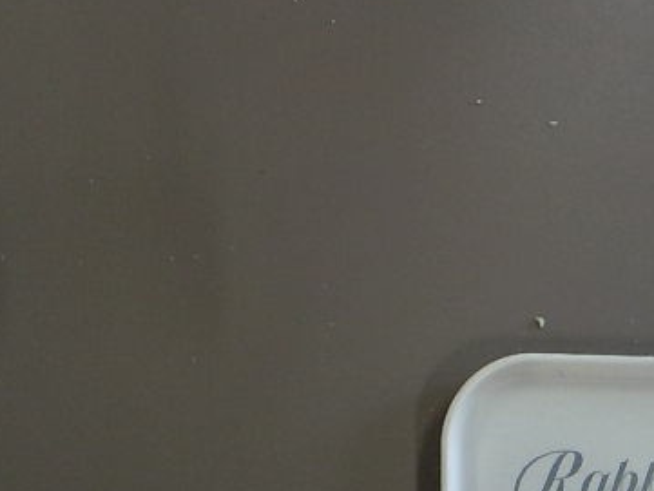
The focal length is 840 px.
> Tell me the distance from the viewpoint to the spot at pixel (410, 136). Give it in inches.
Maybe 13.2 inches.
> the depth at the spot at pixel (493, 202) (inches)?
Maybe 13.1 inches.
> What's the camera's distance to the spot at pixel (109, 104) (inches)?
Its depth is about 13.0 inches.
> Tell me the distance from the viewpoint to the spot at pixel (638, 229). Give it in inches.
The spot at pixel (638, 229) sits about 13.2 inches away.
